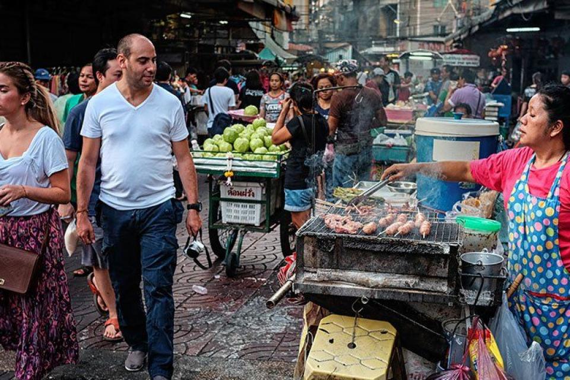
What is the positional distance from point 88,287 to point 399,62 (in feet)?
131

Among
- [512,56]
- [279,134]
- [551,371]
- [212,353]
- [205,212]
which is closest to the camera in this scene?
[551,371]

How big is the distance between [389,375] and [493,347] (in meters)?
0.54

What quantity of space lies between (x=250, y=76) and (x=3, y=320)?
8.90 metres

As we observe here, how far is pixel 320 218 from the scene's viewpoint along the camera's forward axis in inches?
154

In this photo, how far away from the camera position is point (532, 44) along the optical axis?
2350 centimetres

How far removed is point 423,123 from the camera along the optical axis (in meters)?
5.62

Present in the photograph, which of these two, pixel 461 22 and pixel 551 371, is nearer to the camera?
pixel 551 371

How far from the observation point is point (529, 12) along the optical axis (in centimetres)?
1659

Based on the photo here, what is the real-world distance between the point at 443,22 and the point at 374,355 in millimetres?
60356

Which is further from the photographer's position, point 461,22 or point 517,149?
point 461,22

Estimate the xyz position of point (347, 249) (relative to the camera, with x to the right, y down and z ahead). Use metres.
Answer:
(0.33, 0.31, 3.46)

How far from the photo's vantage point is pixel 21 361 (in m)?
4.12

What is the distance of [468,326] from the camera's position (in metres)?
3.35

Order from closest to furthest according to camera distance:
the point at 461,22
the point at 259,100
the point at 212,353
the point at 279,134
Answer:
the point at 212,353 → the point at 279,134 → the point at 259,100 → the point at 461,22

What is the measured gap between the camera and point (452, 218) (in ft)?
14.1

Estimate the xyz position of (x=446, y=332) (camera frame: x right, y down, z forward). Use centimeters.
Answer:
(87, 77, 358)

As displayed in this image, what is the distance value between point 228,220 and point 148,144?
2514mm

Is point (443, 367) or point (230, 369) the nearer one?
point (443, 367)

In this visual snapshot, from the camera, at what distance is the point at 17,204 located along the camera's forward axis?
4.12m

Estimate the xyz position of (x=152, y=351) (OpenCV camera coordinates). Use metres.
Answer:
(-0.85, 1.03, 4.23)

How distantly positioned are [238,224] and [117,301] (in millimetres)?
2295

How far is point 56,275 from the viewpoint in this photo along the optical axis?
13.9 feet
